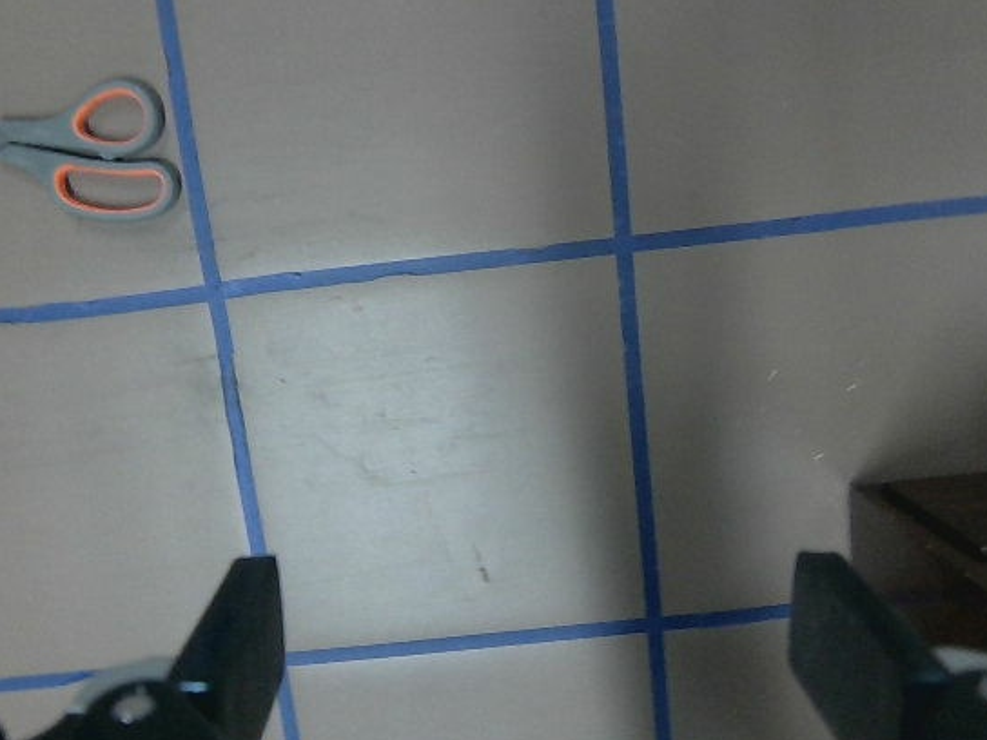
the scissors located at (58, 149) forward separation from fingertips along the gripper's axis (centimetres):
33
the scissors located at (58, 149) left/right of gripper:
left
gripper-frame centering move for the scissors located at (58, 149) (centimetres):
25 left, 9 up
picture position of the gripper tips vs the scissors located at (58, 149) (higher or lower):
lower
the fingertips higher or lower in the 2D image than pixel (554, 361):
lower
